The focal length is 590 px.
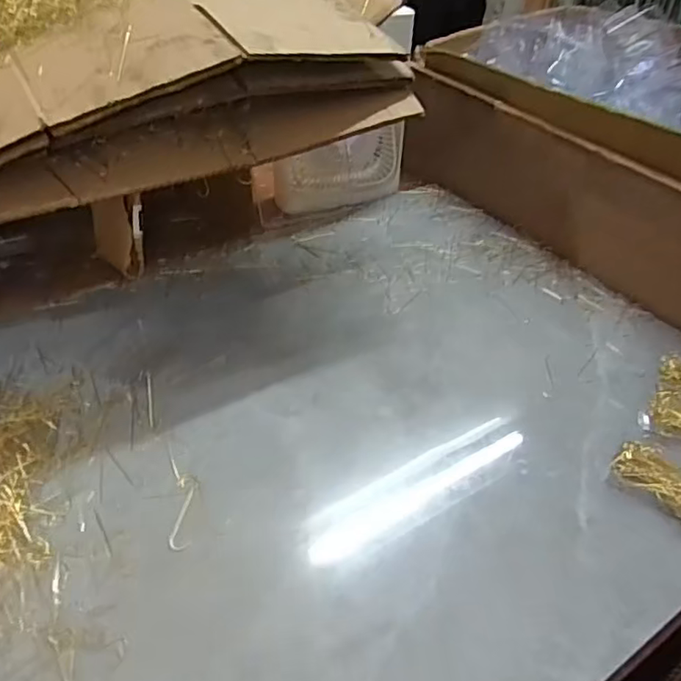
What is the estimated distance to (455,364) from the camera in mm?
611

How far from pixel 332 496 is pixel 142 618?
161 mm

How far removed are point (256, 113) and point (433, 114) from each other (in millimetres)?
395

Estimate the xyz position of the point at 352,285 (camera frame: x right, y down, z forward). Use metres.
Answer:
(0.014, -0.066, 0.702)

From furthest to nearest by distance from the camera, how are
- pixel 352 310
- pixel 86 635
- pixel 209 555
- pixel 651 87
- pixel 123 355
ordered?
1. pixel 651 87
2. pixel 352 310
3. pixel 123 355
4. pixel 209 555
5. pixel 86 635

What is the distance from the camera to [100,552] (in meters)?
0.436

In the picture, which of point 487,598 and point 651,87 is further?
point 651,87

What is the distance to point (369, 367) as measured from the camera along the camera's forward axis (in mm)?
597

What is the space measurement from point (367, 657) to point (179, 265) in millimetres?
501

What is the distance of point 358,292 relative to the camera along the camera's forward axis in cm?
69.0

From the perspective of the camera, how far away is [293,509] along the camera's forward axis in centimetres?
46.4

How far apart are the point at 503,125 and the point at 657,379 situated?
393 mm

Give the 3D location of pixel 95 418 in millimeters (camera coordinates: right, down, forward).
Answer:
(-221, 70, 530)

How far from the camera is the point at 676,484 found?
48.2cm

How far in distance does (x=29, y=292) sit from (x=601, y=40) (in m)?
0.841

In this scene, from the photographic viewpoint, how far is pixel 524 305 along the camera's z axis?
0.694 m

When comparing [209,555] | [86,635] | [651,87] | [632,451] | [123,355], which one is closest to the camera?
[86,635]

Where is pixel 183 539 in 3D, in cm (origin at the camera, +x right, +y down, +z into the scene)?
(-11.9, 15.0, 44.3)

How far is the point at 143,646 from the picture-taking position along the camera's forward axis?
0.383 metres

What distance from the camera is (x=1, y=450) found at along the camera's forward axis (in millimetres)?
490

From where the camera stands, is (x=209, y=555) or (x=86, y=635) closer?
(x=86, y=635)

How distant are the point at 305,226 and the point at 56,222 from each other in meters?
0.308

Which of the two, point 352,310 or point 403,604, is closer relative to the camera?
point 403,604
